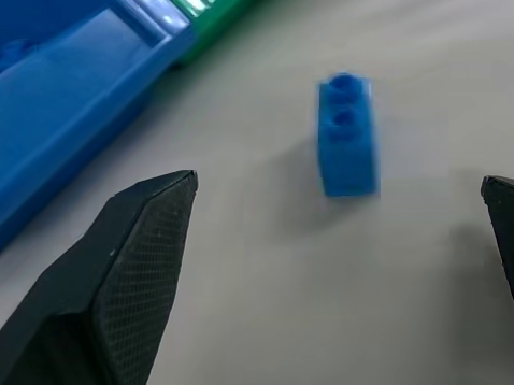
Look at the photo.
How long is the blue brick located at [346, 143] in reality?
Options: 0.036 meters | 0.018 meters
0.036 meters
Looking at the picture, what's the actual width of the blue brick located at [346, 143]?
0.014 meters.
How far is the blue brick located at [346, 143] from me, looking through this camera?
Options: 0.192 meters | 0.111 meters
0.111 meters
